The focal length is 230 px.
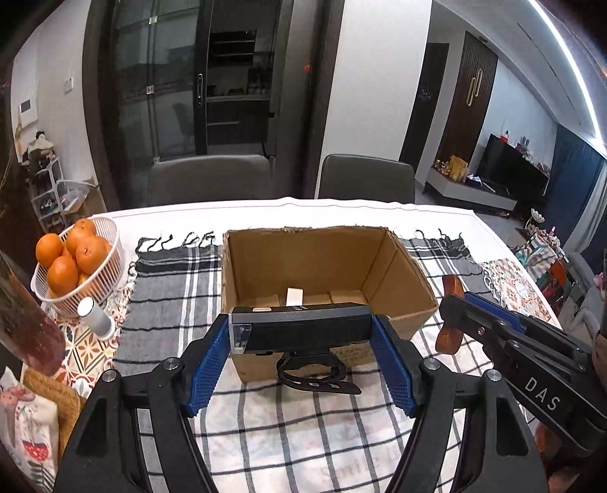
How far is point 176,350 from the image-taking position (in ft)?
0.98

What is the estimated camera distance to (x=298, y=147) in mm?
1535

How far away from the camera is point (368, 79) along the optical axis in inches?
41.32

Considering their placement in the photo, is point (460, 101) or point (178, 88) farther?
point (460, 101)

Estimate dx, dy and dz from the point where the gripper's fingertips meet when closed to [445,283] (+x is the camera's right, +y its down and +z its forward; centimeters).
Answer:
(10.3, -1.7, 1.1)

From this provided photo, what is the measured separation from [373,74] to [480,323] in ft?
4.94

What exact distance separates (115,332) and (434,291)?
635 millimetres

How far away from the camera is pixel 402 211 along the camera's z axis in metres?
0.69

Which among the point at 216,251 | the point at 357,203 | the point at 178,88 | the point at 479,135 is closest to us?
the point at 216,251

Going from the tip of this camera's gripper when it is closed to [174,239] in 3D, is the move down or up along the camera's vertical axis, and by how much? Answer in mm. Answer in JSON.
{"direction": "up", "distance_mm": 78}

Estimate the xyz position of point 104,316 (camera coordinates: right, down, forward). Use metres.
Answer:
(-0.330, 0.098, 0.279)

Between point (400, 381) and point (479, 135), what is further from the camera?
point (479, 135)

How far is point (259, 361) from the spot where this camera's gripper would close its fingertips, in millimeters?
132

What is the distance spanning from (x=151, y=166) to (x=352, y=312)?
1700mm

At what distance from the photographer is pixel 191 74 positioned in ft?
3.05

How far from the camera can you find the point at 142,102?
945 millimetres

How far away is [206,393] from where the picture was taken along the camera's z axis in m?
0.07

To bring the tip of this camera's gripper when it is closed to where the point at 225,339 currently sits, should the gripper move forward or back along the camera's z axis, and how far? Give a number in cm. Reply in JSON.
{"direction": "back", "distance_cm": 2.8}

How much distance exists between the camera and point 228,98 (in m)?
2.44

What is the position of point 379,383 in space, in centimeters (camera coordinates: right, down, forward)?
(11.9, 18.8, 30.1)

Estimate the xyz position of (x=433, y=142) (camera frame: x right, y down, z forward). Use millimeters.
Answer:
(1648, -1441, 2306)

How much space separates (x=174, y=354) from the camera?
295 mm

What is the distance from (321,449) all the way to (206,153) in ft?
5.09

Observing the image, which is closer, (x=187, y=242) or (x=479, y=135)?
(x=187, y=242)

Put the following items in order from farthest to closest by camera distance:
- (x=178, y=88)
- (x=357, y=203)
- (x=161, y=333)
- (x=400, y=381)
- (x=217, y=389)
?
(x=178, y=88)
(x=357, y=203)
(x=161, y=333)
(x=217, y=389)
(x=400, y=381)

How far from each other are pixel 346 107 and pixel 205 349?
1.48 m

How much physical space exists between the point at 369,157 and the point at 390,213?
213 mm
